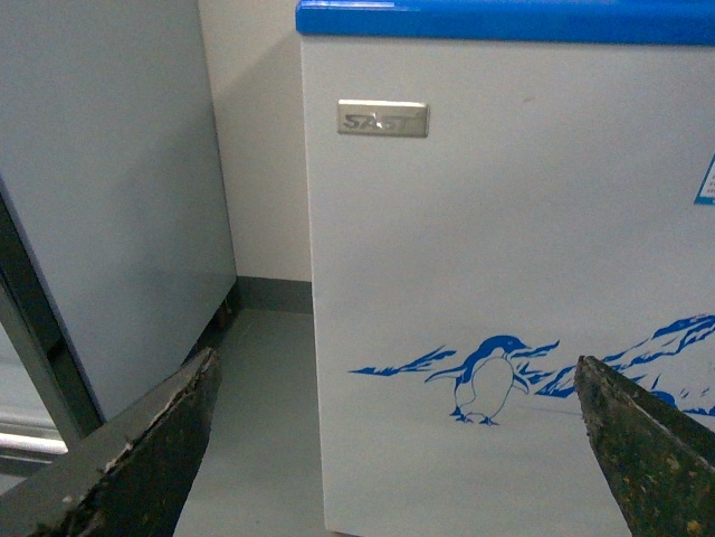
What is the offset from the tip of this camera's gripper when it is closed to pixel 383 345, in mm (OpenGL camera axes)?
(18, -50, -355)

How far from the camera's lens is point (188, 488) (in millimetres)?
87

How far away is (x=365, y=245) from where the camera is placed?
40.1 centimetres

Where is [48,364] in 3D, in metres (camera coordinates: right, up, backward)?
(-0.404, -0.116, -0.578)

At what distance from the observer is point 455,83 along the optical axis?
313 millimetres

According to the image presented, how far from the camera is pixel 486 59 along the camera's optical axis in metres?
0.303

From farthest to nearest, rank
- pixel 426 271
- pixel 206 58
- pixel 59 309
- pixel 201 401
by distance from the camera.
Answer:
pixel 206 58 → pixel 59 309 → pixel 426 271 → pixel 201 401

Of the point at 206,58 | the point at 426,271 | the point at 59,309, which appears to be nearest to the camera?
the point at 426,271

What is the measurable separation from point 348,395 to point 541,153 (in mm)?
319

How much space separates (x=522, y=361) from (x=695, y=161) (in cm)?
22.2

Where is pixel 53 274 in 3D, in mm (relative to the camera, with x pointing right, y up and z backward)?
(-391, 1, -569)

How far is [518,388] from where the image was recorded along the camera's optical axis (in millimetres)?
459

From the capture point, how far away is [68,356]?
61.1cm

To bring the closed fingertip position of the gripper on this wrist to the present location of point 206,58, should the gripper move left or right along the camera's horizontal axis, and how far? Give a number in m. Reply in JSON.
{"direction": "left", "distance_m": 0.312}

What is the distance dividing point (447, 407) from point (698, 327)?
9.69 inches

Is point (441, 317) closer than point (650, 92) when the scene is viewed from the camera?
No

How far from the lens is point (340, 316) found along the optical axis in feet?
1.466

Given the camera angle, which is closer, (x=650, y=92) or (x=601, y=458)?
(x=601, y=458)

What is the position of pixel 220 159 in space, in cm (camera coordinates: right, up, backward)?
(-30.6, 25.9, -99.7)

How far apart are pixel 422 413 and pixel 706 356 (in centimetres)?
27.6

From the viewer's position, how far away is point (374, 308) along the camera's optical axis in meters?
0.435

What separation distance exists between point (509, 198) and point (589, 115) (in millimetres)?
79

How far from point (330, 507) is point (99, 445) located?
0.635m

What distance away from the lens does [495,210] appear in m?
0.361

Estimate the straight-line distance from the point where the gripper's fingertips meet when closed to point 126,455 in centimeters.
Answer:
5.6

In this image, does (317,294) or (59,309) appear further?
(59,309)

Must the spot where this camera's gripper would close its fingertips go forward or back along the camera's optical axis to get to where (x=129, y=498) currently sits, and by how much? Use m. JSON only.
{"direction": "back", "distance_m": 0.034}
